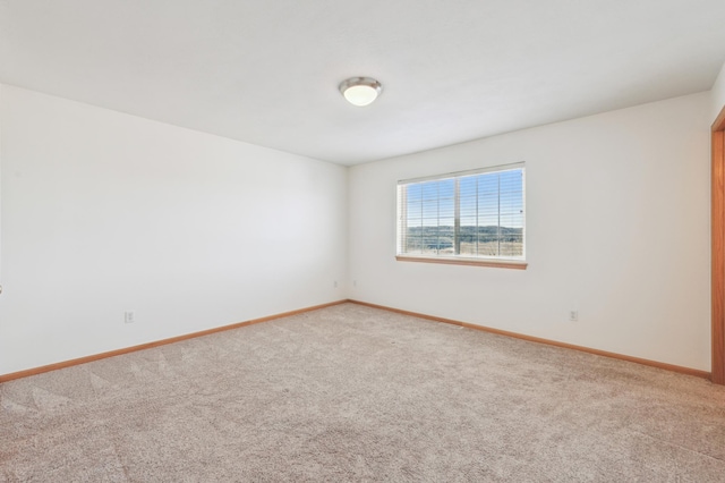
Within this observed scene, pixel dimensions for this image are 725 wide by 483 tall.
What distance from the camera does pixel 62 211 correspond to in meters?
3.01

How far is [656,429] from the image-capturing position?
6.73ft

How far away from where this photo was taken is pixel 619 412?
225 cm

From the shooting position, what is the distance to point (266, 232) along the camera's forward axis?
466 cm

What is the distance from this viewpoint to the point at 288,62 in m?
2.36

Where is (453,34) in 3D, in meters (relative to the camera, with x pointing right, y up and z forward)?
(0.57, 1.28, 2.03)

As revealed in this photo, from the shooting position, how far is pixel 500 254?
4.08 metres

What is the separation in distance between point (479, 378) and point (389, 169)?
11.2ft

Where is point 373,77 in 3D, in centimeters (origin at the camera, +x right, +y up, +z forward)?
(8, 129, 257)

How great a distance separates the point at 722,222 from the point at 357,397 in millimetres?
3245

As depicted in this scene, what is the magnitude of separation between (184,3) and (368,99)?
1378 millimetres

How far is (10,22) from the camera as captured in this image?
1.92 m

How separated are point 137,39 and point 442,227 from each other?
3.82 m

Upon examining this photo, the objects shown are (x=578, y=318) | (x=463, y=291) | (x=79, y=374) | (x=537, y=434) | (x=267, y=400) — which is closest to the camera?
(x=537, y=434)

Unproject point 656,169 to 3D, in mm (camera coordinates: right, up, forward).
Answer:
(2706, 662, 3012)

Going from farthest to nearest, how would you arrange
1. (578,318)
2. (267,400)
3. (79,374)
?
(578,318) → (79,374) → (267,400)

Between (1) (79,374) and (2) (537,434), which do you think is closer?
(2) (537,434)

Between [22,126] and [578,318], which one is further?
[578,318]

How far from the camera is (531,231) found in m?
3.77

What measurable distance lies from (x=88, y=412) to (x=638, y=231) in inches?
187

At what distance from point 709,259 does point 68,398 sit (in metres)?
5.27

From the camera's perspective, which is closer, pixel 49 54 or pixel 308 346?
pixel 49 54

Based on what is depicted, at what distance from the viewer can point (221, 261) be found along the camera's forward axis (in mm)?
4168
